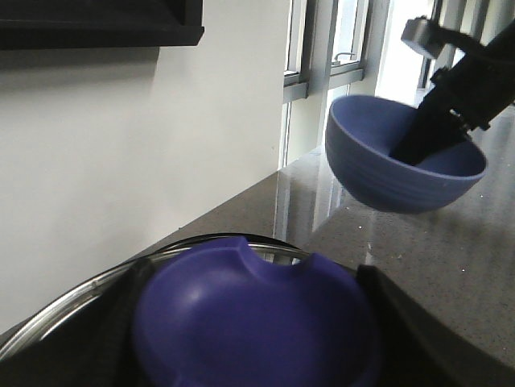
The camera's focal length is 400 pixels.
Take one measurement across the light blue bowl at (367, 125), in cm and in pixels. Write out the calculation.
Physical size ~ 12.8 cm
Edges: (328, 120), (459, 196)
Size in the image = sqrt((459 - 328)**2 + (196 - 120)**2) = 151 px
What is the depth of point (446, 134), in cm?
39.6
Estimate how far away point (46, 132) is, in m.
0.41
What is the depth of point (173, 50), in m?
0.54
